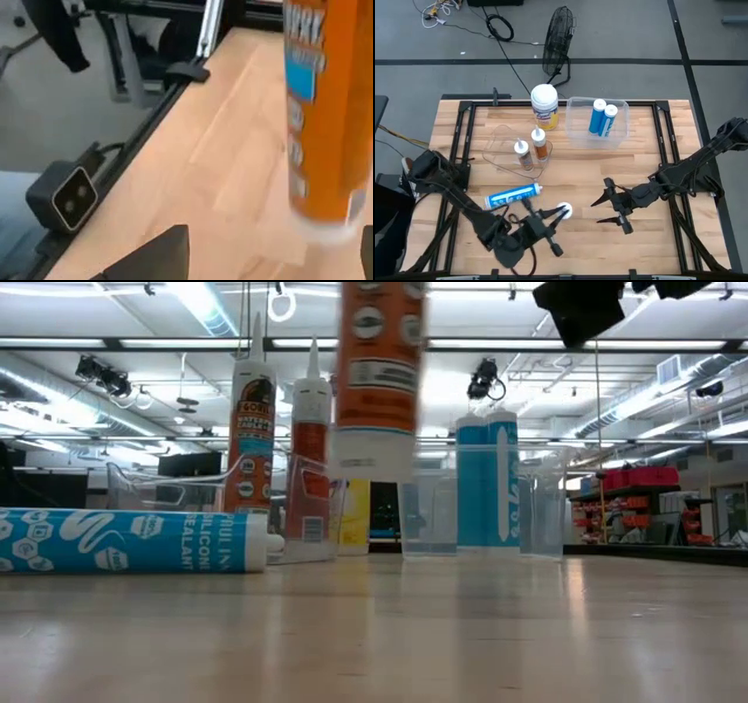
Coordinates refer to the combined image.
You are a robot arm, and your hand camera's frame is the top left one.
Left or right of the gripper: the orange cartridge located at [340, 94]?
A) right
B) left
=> A) right
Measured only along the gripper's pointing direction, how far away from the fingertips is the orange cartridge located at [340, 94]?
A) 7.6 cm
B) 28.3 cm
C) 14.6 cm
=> A) 7.6 cm
